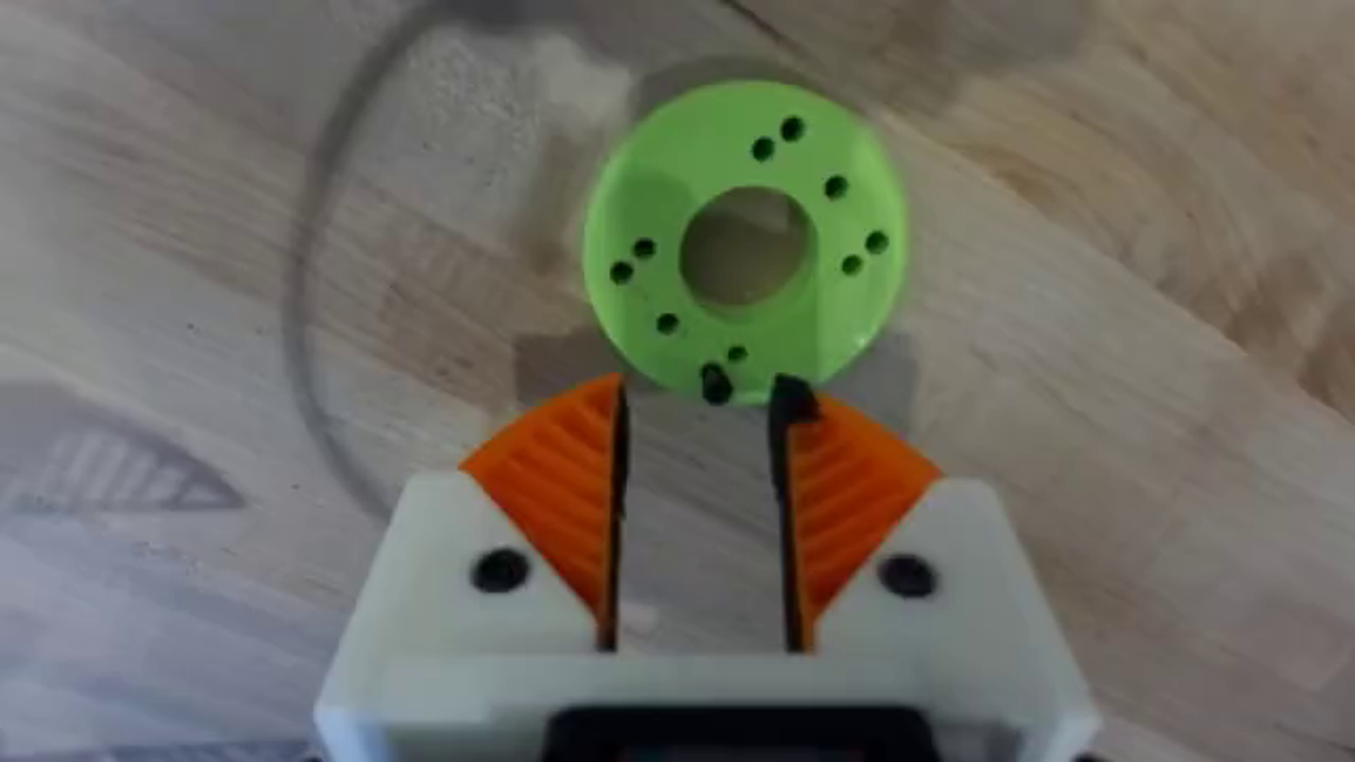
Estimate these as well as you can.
(1) What's the disc at (816,318)'s width?
A. 9 centimetres B. 5 centimetres
Solution: A.
(2) What is the depth value of the disc at (816,318)?
A. 21 centimetres B. 11 centimetres C. 6 centimetres
Solution: A.
